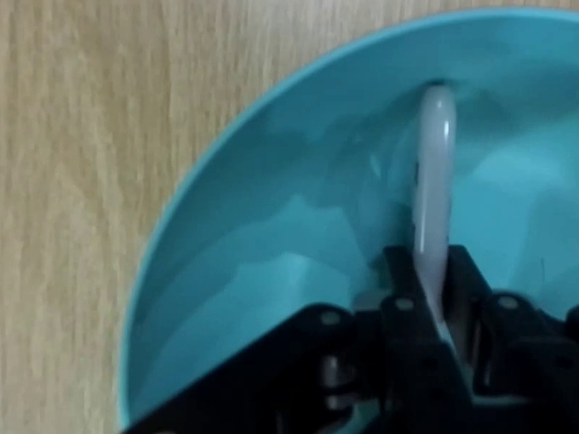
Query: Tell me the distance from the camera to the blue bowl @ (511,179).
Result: 16.9 cm
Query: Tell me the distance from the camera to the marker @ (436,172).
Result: 14.5 cm
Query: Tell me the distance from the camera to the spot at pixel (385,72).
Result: 12.3 cm
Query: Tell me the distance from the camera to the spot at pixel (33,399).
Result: 18.7 cm
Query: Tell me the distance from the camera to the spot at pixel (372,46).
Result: 11.0 cm
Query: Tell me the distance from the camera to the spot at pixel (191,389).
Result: 9.8 cm
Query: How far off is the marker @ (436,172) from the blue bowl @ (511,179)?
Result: 4.0 cm
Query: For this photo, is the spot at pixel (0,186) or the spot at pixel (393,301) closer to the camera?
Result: the spot at pixel (393,301)
